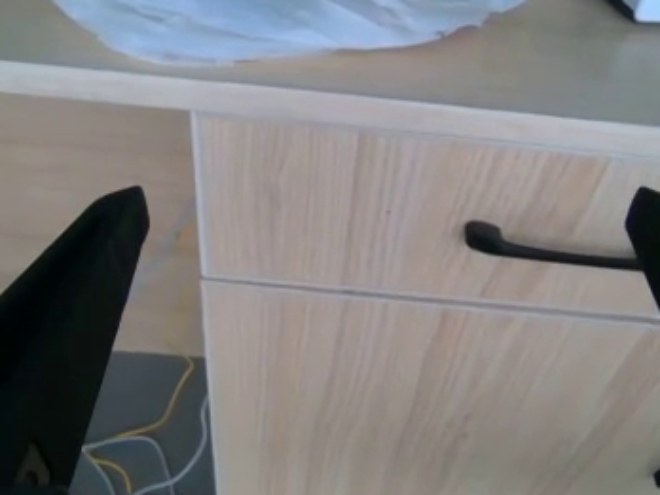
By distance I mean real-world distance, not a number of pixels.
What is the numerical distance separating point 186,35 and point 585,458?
0.478 metres

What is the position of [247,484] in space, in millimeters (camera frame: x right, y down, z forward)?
(-79, 231, 613)

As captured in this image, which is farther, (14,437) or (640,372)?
(640,372)

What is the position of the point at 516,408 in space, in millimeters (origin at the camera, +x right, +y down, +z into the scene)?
(149, 128, 494)

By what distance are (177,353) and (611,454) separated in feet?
3.036

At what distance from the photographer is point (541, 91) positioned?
0.320 meters

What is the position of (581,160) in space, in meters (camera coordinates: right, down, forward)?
(0.131, -0.045, 0.318)

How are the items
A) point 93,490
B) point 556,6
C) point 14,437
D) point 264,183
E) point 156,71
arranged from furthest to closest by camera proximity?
point 93,490 > point 556,6 > point 264,183 > point 156,71 > point 14,437

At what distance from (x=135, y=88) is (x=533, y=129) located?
195 millimetres

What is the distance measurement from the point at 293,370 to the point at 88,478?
2.713ft

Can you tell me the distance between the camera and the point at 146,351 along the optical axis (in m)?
1.277

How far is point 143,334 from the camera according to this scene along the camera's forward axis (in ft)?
4.063

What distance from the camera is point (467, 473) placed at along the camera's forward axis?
0.573m

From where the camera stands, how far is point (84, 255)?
102mm

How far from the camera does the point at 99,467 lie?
1131 mm

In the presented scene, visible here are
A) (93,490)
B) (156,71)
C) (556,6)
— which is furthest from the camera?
(93,490)

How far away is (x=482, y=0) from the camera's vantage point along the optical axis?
283 millimetres

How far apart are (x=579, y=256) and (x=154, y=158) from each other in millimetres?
723

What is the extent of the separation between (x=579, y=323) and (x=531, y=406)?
0.107 metres

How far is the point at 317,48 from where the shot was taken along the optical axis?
12.43 inches

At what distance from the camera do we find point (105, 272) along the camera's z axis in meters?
0.105

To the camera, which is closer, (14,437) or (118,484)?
(14,437)
